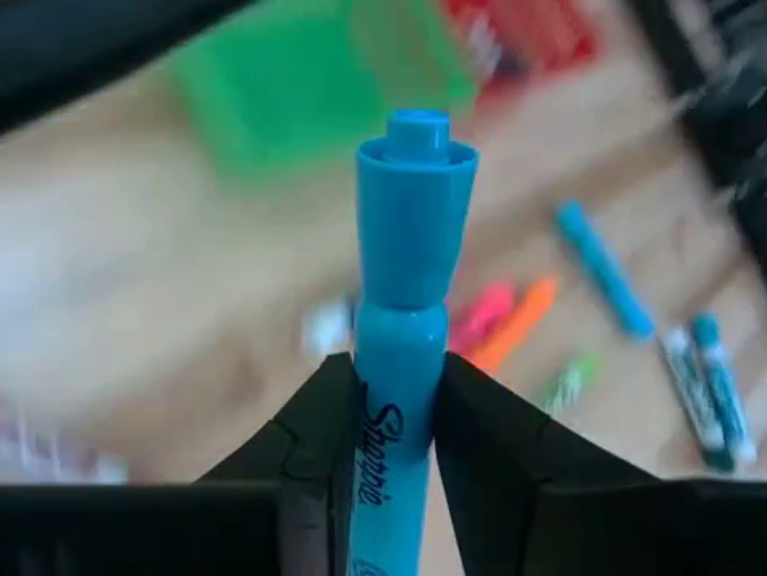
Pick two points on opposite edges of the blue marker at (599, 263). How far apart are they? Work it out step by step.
Real span ≈ 12.2 cm
Opposite edges: (561, 204), (647, 338)
Span in pixels = √((647 − 561)² + (338 − 204)²) = 159 px
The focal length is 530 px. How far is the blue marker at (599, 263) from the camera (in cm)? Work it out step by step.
Depth = focal length × real span ÷ span in pixels = 530 × 12.2 ÷ 159 = 40.7 cm
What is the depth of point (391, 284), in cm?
8.3
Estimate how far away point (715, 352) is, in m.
0.441
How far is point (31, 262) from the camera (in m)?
0.207
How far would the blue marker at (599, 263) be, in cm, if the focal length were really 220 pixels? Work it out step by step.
Depth = focal length × real span ÷ span in pixels = 220 × 12.2 ÷ 159 = 16.9 cm
